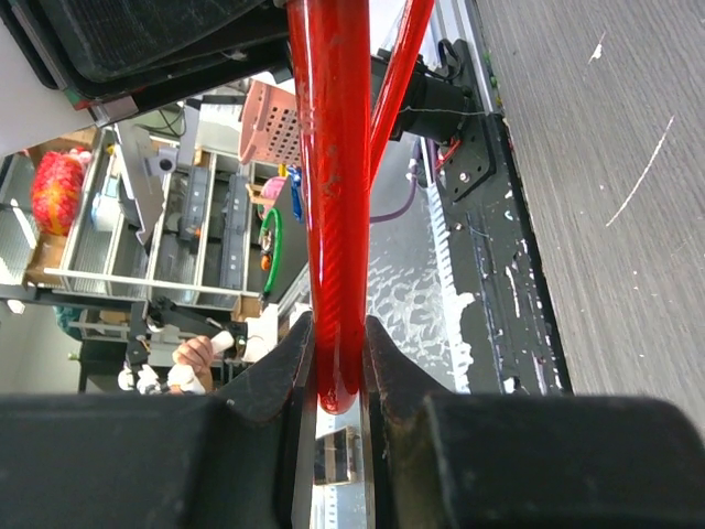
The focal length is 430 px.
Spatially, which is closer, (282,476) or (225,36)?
(282,476)

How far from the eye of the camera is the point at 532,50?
409 millimetres

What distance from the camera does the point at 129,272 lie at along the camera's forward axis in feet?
12.417

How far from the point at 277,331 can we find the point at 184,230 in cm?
328.8

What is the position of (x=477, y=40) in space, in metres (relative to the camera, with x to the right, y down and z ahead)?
(0.150, -0.263, 0.493)

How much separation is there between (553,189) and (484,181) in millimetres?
93

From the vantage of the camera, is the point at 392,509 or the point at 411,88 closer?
the point at 392,509

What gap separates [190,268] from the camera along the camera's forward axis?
13.000ft

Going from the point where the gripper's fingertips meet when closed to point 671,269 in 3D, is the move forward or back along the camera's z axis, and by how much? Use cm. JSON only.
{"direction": "forward", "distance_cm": 11.8}

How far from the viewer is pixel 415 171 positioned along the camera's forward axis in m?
0.581

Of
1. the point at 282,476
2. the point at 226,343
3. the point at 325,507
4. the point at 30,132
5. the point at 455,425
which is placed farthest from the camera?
the point at 226,343

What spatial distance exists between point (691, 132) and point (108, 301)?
4.146 m

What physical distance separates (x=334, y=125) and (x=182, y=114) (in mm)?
832

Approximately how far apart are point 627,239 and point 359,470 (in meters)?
0.466

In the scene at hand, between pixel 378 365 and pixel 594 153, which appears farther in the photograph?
pixel 594 153

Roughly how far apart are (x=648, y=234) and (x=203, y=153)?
14.766 feet

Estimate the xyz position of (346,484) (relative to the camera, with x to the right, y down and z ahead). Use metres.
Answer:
(0.000, 0.319, 0.640)

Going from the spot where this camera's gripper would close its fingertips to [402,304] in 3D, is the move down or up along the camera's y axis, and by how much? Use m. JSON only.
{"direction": "down", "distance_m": 0.028}

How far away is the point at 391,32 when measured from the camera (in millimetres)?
705

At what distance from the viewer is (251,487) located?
0.054m

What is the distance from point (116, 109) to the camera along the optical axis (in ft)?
0.380

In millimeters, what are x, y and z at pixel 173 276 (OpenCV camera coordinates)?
(-1565, 60, 3905)

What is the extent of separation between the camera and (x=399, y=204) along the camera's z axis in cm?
61.9

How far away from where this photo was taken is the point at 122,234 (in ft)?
12.522

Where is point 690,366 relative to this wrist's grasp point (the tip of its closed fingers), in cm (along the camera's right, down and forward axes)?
(20.4, 3.9, 10.2)

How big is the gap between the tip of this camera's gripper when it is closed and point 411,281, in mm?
412

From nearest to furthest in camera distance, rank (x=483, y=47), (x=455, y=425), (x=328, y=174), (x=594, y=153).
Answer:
(x=455, y=425)
(x=328, y=174)
(x=594, y=153)
(x=483, y=47)
